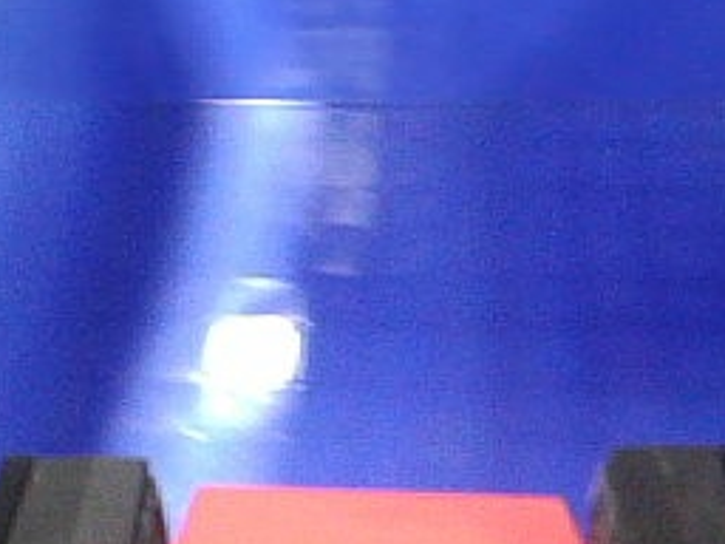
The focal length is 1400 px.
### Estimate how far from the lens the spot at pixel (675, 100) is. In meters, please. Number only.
0.650

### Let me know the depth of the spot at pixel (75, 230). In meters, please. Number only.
0.547

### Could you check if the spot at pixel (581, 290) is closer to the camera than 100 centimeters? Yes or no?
Yes

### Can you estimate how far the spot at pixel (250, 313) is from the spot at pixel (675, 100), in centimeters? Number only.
22.7

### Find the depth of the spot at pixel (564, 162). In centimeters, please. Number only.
67.3

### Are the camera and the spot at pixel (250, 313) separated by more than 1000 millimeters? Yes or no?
No

